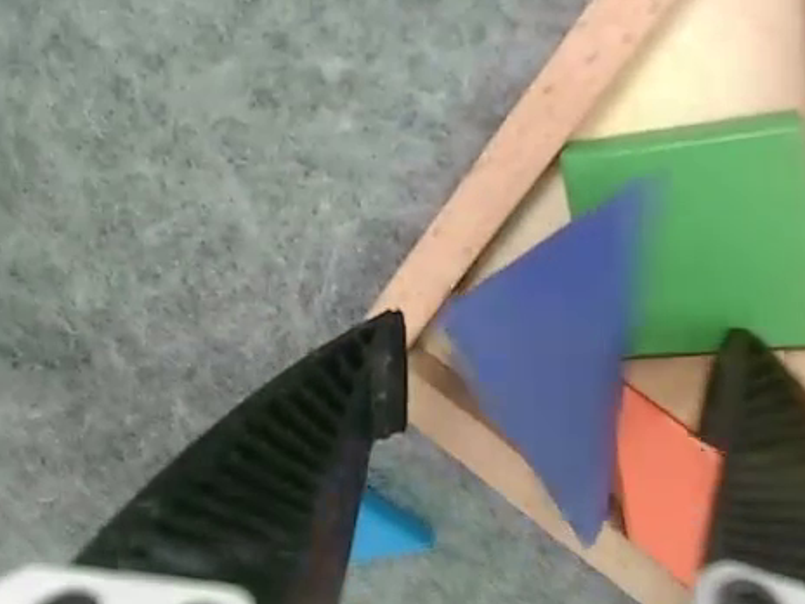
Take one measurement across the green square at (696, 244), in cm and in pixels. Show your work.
Actual span ≈ 3.8 cm
Edges: (682, 127), (710, 351)
Apparent span = √((710 − 682)² + (351 − 127)²) = 226 px
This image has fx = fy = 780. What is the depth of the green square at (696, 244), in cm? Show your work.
Distance from the camera = focal length × actual span / apparent span = 780 × 3.8 / 226 = 13.1 cm
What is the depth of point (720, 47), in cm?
12.6
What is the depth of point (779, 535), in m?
0.085
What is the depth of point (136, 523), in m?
0.085
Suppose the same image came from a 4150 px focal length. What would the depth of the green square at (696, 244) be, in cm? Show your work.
Distance from the camera = focal length × actual span / apparent span = 4150 × 3.8 / 226 = 69.8 cm
